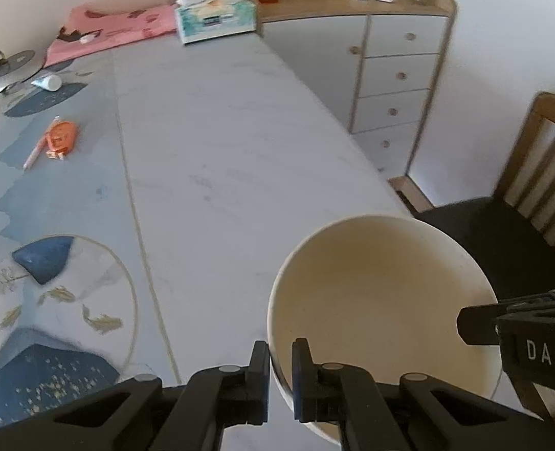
Prompt: From the camera, how far is point (417,35)? In inches, please.
Response: roughly 37.4 inches

Prompt: Does point (256,393) fall at a range of less than 9 inches from the camera? True or false?
Response: true

Prompt: Depth check: which is nearer the camera, point (507,256) or point (128,295)?
Response: point (128,295)

